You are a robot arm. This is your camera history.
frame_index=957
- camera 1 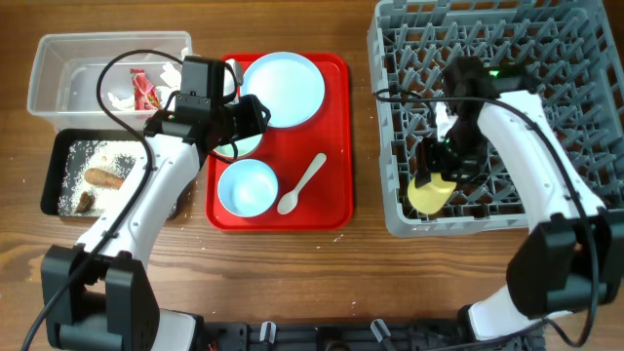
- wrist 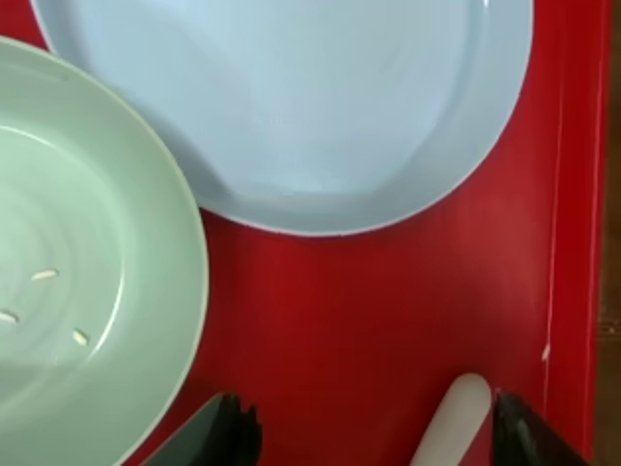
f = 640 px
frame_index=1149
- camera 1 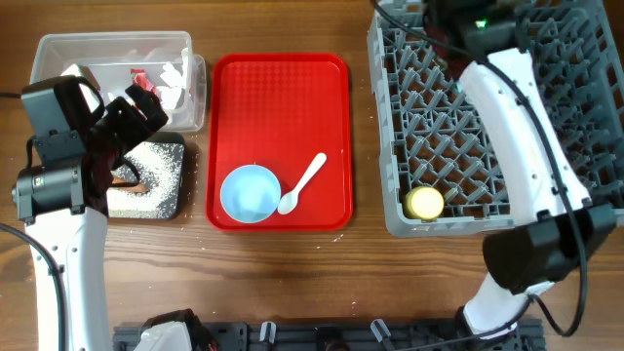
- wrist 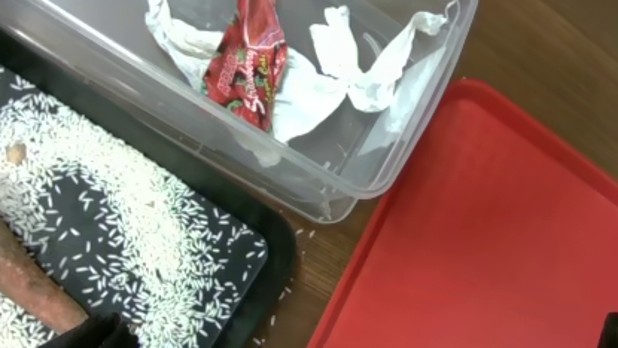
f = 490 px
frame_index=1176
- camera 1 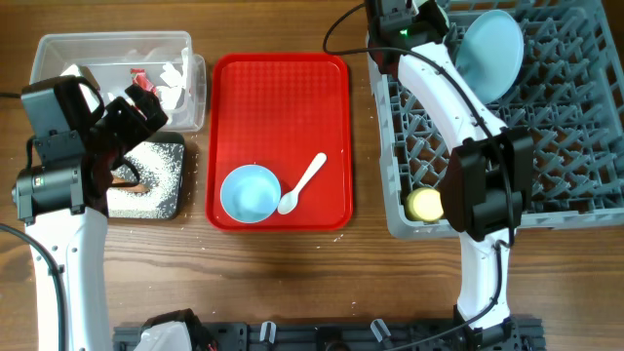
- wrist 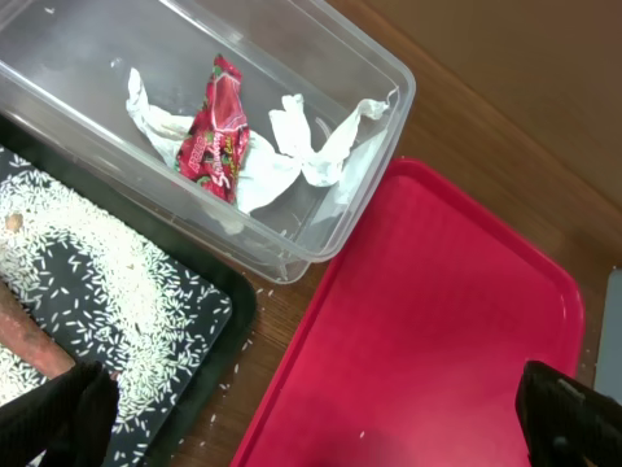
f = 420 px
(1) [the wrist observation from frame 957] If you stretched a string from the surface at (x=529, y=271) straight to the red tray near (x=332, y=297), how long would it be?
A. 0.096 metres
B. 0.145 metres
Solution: A
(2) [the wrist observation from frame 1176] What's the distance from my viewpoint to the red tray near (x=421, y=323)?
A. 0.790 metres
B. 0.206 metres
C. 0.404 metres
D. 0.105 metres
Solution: C
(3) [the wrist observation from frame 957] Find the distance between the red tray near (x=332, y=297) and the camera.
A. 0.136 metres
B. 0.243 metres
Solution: B
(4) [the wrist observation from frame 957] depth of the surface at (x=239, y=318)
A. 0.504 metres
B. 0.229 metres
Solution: B
